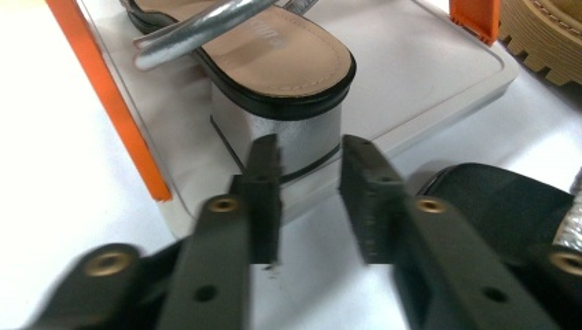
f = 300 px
- I'd like the distance from the camera to pixel (x=567, y=43).
A) 92mm B) 190mm
- B) 190mm
- I'd like the distance from the camera to pixel (x=349, y=66).
A) 156mm B) 108mm
- B) 108mm
- I'd like the distance from the camera to pixel (x=437, y=29).
A) 216mm B) 443mm
- A) 216mm
- I'd like the distance from the camera to pixel (x=537, y=173).
A) 77mm B) 164mm
- B) 164mm
- I'd like the distance from the camera to pixel (x=343, y=116).
A) 54mm B) 164mm C) 31mm D) 94mm
- B) 164mm
- I'd like the distance from the camera to pixel (x=253, y=37).
A) 115mm B) 176mm C) 270mm
- A) 115mm
- Can you tell how far pixel (x=67, y=260) is from the camera?
A) 62mm B) 32mm C) 16mm D) 121mm
- D) 121mm
